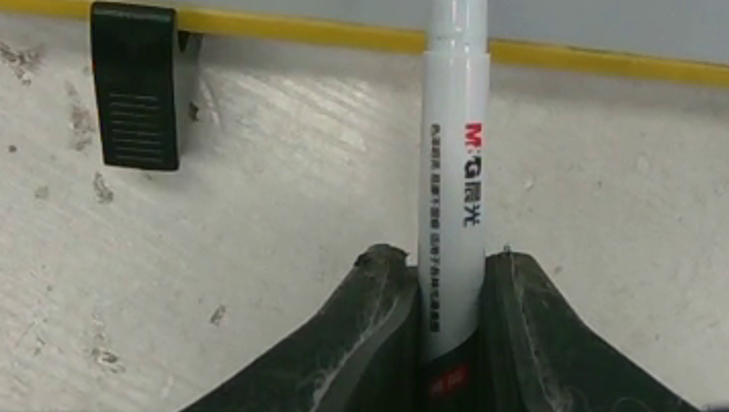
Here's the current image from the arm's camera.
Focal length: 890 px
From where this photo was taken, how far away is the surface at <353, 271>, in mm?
128 millimeters
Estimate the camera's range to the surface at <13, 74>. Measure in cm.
18.1 centimeters
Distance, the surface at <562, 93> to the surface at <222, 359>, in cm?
8.8 centimeters
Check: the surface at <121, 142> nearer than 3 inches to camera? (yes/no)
No
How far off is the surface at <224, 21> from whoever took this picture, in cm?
15.9 centimeters
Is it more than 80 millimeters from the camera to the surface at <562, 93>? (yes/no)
Yes
